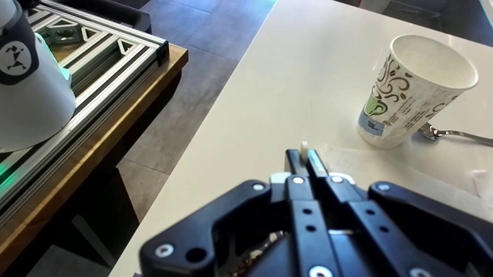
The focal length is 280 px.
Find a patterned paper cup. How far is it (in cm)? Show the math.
Position in the image: (414, 92)
Endpoints: (385, 60), (431, 118)
Apparent size = √((431 − 385)² + (118 − 60)²) = 74 px
Physical size ≈ 7.8 cm
Depth = focal length × physical size / apparent size = 280 × 7.8 / 74 = 29.5 cm
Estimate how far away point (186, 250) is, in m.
0.086
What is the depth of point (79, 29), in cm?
53.5
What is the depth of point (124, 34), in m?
0.530
